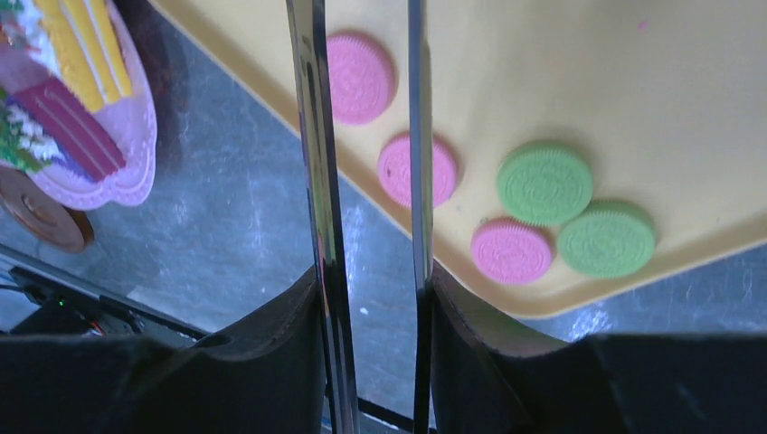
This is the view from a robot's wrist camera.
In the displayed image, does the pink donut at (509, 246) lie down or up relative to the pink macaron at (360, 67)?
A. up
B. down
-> B. down
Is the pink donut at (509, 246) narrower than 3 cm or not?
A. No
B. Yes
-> A. No
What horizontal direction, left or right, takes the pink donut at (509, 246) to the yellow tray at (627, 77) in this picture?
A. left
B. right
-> B. right
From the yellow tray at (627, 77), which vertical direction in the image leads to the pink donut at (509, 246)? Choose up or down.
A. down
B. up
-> A. down
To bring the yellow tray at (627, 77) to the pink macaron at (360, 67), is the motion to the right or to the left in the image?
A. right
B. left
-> B. left
